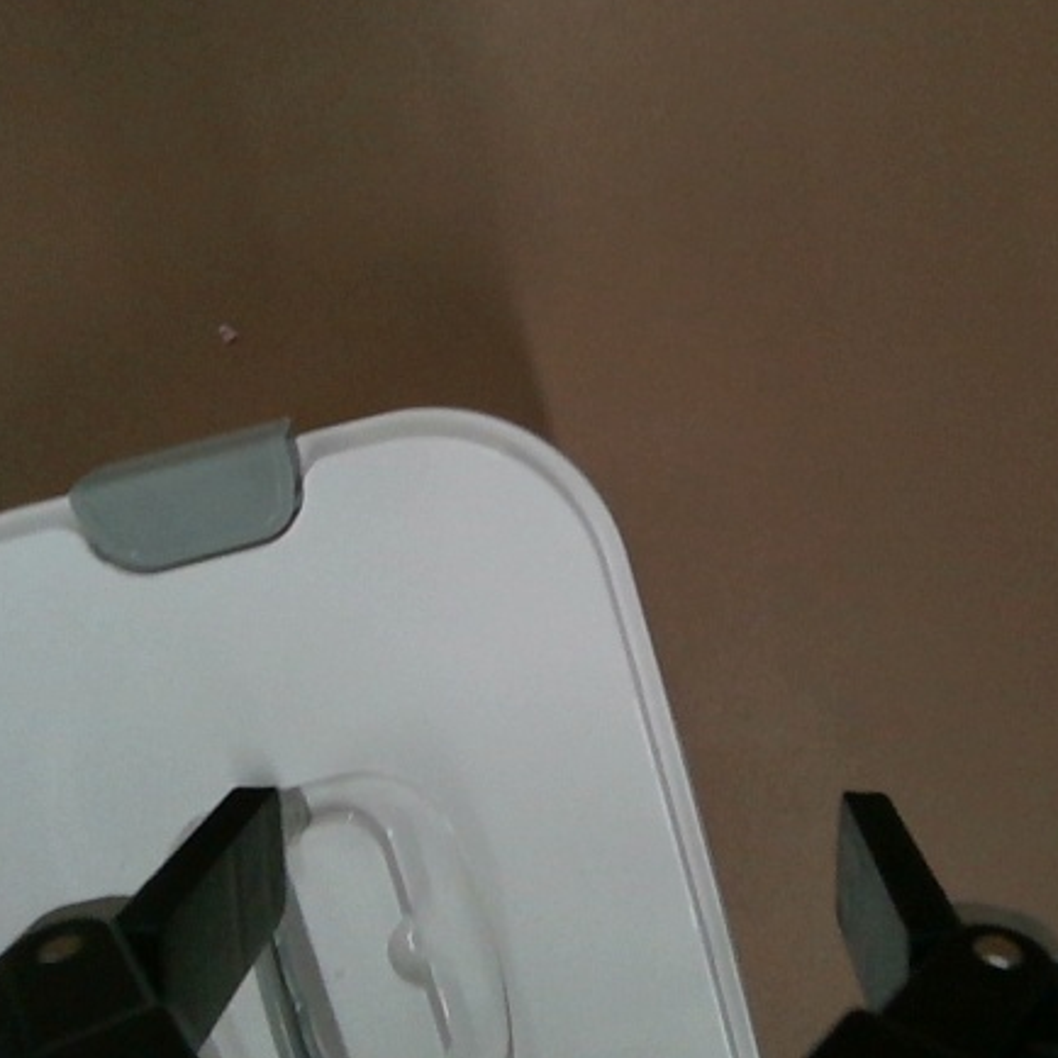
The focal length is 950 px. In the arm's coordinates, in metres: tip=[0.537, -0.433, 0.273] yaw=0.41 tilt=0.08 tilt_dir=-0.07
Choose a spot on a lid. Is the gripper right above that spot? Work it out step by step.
Lid: pixel (430, 656)
Spot straight below the gripper: (556, 643)
Gap right in the image ≈ -0.037 m
Gap up in the image ≈ -0.003 m
Image right, in the arm's axes = (cos(yaw), sin(yaw)) = (cos(0.41), sin(0.41)) = (0.917, 0.399)
Image up, in the arm's axes = (-sin(yaw), cos(yaw)) = (-0.399, 0.917)
Move = gap right × image right + gap up × image up = -0.037 × (0.917, 0.399) + (-0.003) × (-0.399, 0.917) = (-0.033, -0.018) m
Target = tip + move = (0.537, -0.433) + (-0.033, -0.018) = (0.504, -0.451) m
Distance to move = √((-0.033)² + (-0.018)²) = 0.038 m
Lined up (within 0.02 m)? 0.038 ≥ 0.02, so no
